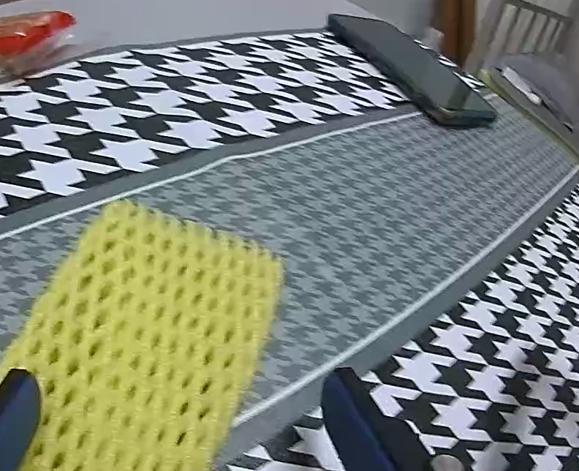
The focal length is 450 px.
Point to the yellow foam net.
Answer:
[148, 374]

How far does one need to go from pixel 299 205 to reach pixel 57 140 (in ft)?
0.393

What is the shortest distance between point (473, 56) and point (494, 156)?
115.4cm

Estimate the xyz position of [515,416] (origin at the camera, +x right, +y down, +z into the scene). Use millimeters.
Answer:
(96, 70, 157)

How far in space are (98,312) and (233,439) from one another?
2.21 inches

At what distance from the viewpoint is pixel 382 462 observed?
80mm

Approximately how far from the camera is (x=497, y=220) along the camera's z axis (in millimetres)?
243

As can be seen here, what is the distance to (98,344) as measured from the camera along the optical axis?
0.118 metres

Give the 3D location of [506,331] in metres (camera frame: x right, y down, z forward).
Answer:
(0.102, 0.041, 0.187)

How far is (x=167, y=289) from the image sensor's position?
0.452ft

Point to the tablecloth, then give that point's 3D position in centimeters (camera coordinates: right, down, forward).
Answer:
(360, 213), at (3.3, -1.0, 21.1)

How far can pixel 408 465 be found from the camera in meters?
0.077

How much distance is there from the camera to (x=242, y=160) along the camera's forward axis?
21.4 centimetres

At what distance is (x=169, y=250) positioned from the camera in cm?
14.7

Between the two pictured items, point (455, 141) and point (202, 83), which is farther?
point (455, 141)

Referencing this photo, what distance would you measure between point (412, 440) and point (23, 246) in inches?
5.78

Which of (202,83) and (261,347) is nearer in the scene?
(261,347)

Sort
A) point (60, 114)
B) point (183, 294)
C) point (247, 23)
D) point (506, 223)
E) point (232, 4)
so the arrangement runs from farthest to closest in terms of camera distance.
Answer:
point (232, 4) → point (247, 23) → point (506, 223) → point (60, 114) → point (183, 294)

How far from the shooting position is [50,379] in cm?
10.6
